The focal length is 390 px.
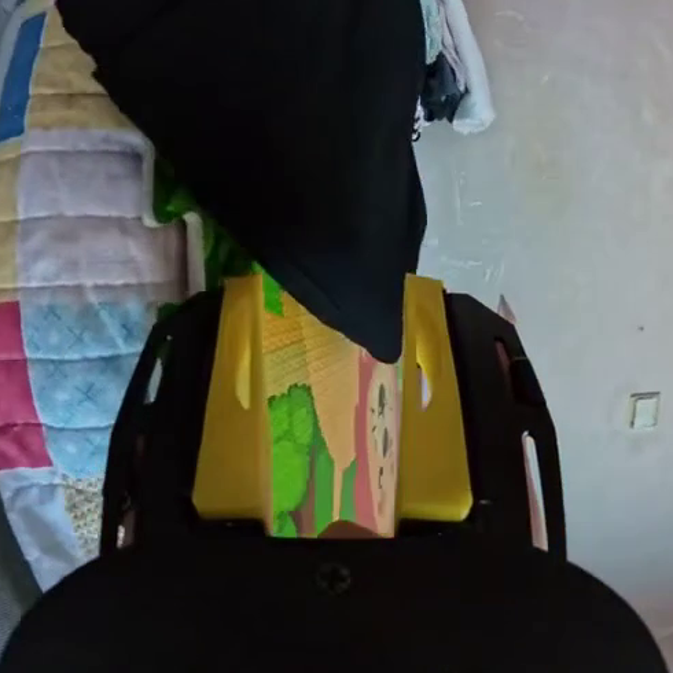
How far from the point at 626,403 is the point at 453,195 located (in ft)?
2.954

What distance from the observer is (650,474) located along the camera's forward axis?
105.6 cm

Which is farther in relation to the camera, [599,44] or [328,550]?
[599,44]

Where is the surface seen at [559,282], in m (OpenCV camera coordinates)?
(0.701, -0.152, 1.089)

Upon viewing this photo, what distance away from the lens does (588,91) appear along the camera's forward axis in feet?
3.084

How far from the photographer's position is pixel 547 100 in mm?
993

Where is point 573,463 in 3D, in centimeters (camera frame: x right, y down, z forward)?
(79.7, 45.3, 114.8)

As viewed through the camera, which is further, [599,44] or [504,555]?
[599,44]

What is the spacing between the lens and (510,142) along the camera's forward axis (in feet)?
3.481

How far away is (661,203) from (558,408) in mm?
746

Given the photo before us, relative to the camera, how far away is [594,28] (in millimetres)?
873

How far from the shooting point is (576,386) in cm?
111.5

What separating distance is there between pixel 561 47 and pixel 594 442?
133.7cm

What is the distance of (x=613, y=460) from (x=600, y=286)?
0.597 meters

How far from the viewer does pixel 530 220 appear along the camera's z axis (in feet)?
3.572

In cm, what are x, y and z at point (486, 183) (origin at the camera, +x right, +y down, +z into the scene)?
(48.4, -47.6, 111.2)

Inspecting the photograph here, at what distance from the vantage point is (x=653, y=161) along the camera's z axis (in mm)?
915

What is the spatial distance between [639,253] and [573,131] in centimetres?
44.6

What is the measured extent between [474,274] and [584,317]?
1.270 feet

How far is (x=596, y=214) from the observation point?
1015 mm

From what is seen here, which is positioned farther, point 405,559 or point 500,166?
point 500,166
